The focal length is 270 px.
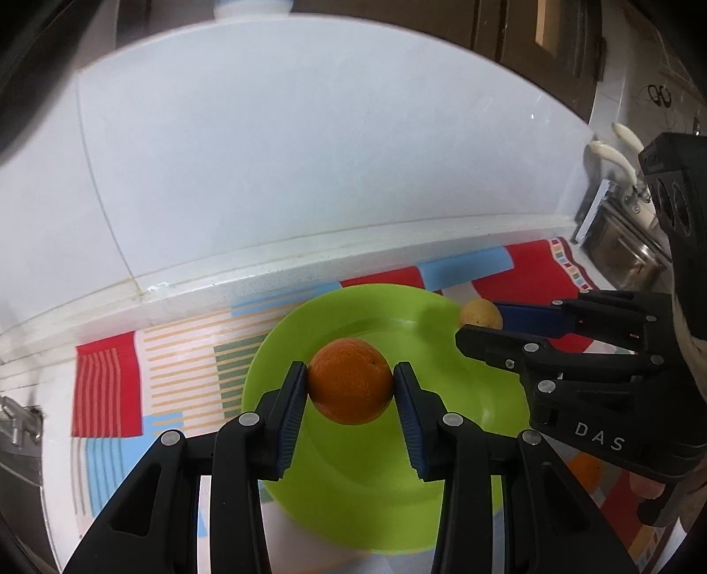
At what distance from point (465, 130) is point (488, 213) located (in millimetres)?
129

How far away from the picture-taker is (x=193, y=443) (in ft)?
0.214

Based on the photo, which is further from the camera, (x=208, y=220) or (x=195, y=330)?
(x=195, y=330)

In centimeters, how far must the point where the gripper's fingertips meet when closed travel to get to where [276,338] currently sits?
9.2

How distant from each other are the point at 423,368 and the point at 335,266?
0.391 ft

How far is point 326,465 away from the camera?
5.97 inches

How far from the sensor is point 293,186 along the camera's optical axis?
7.59 inches

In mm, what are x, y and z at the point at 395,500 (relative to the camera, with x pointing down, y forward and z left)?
(127, 135, -28)

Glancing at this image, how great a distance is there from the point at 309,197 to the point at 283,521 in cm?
23.7

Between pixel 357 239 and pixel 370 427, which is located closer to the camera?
pixel 370 427

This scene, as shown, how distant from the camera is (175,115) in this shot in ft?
0.381

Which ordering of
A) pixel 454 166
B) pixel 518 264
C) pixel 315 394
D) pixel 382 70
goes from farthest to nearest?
pixel 518 264 > pixel 454 166 > pixel 382 70 > pixel 315 394

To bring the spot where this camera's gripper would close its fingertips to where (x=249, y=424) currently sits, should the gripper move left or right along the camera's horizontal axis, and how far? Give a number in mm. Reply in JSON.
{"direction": "left", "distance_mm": 30}

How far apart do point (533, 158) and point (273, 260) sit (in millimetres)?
339

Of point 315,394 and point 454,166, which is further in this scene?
point 454,166

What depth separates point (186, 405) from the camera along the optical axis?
173 millimetres

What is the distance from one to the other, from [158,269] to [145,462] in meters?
0.190

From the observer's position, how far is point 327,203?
21.6 centimetres

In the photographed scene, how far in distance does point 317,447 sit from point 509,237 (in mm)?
350

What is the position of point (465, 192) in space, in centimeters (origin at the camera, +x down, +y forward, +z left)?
(-11.8, 26.3, -12.6)

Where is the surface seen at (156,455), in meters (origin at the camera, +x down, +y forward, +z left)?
(0.044, 0.052, 0.054)

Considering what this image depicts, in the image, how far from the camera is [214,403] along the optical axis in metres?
0.178

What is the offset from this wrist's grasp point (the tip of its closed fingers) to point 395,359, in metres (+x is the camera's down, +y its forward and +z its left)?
(0.014, 0.083, -0.037)

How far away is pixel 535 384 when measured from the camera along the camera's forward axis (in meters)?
0.085

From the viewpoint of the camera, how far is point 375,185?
220 mm

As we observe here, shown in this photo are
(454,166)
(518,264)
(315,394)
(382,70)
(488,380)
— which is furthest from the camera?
(518,264)

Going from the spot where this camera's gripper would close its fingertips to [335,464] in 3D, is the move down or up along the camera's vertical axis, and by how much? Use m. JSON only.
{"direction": "down", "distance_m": 0.073}
